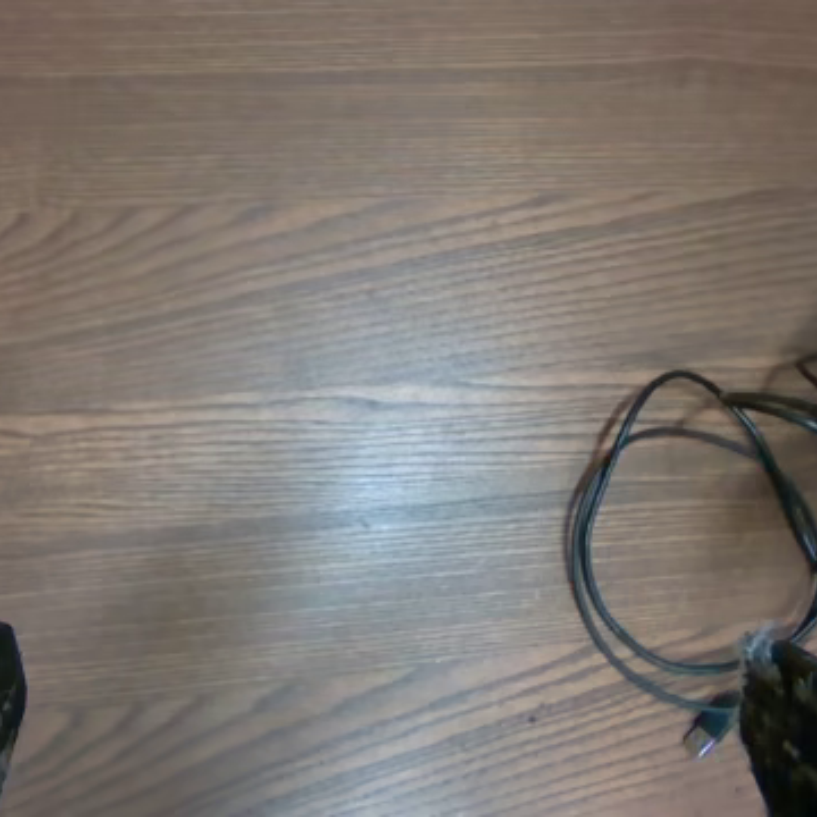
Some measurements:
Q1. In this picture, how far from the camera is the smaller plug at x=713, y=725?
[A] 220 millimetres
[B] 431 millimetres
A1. B

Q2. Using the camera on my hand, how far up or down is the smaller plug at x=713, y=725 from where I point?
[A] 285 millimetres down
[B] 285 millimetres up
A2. A

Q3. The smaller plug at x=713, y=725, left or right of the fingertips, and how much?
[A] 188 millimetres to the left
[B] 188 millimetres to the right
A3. B

